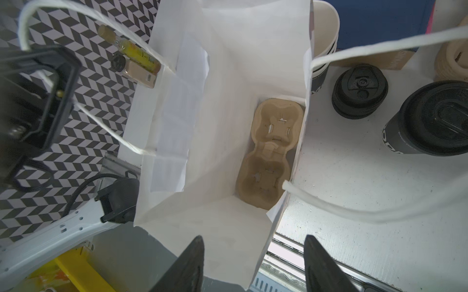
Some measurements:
1. Is 0.5m more than the distance from the fingertips to the black plastic lid at (428, 121)?
A: No
B: Yes
B
2. pointing line of jaws within 0.04m of the tan moulded-pulp two-cup carrier at (273, 151)
A: Yes
B: No
B
3. What's the remaining forward stroke to the tan moulded-pulp two-cup carrier at (273, 151)?
A: 0.16m
B: 0.24m
B
